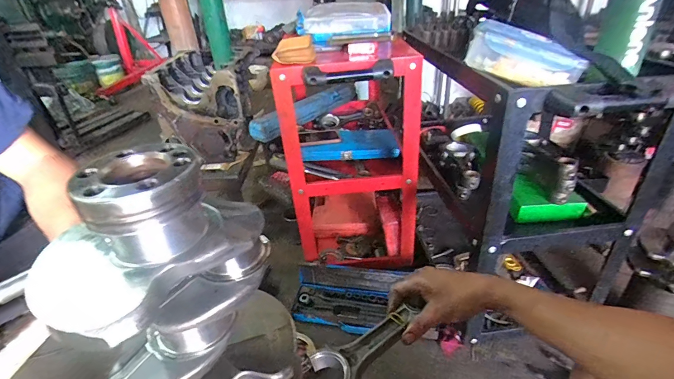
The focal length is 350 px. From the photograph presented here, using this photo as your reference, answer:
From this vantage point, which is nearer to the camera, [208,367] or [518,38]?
[208,367]

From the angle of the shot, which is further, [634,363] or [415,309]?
[415,309]

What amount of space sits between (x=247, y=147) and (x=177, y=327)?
1.160 m

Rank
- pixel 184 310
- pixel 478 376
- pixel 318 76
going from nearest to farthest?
1. pixel 184 310
2. pixel 318 76
3. pixel 478 376

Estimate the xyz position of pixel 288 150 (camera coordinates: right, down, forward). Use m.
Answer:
(-0.124, -0.100, 0.895)

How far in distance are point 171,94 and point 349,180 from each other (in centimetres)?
67.3

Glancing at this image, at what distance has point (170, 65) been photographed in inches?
50.02

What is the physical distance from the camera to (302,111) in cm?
135.9

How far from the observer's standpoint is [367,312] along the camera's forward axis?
1.024 metres

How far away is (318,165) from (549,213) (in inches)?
23.80

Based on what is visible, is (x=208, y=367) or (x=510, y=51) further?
(x=510, y=51)

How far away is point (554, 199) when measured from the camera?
0.768 metres

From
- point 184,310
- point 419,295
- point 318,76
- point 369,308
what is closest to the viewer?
point 184,310

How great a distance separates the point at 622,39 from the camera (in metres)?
0.774

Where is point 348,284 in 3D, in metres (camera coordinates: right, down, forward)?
(0.034, 0.295, 1.079)

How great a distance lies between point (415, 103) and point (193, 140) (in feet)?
2.560

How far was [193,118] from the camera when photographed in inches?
45.95

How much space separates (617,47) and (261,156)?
1.592 meters

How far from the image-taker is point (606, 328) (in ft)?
1.159

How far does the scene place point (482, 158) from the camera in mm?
971

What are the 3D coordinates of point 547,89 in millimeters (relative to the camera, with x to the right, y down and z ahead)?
(321, -152, 530)

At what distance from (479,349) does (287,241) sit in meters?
0.738

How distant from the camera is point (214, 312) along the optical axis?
0.886ft
